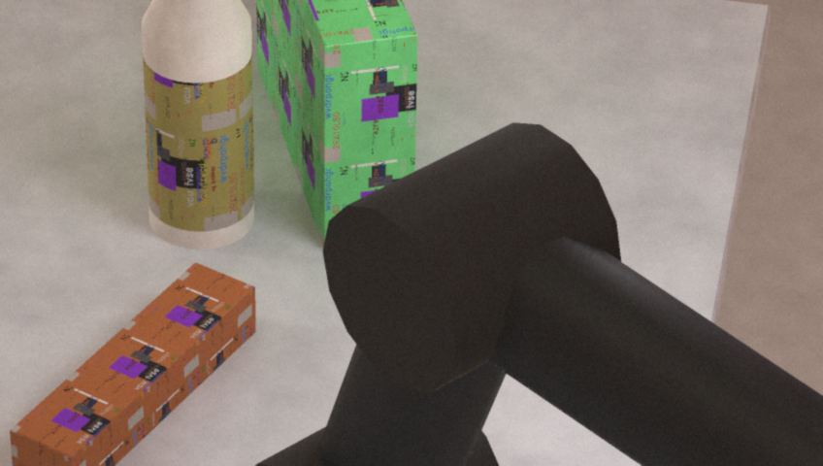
Operator: Please tell me the depth of the surface at [530, 271] as seen from the camera.
Robot: 1.59 meters
Operator: Which is more close to camera, the surface at [586, 46] or the surface at [195, 353]?
Robot: the surface at [195, 353]
Operator: Figure out the depth difference between the surface at [317, 422] and the closer surface at [533, 287]
Robot: 0.47 meters
Operator: Depth of the box near [341, 94] from the viewer?
Robot: 2.12 meters
Operator: What distance separates the surface at [276, 56] from the camera?
Robot: 2.27 meters
Operator: The surface at [213, 16] closer than 1.2 meters to the lens? True or false?
Robot: false
